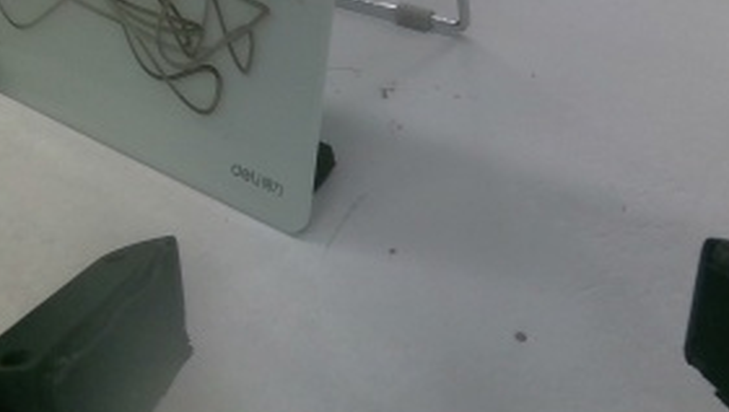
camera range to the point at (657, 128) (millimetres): 210
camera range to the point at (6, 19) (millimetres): 239
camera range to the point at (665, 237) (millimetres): 171
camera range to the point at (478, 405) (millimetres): 136
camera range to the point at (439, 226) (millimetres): 181
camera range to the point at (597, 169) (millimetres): 196
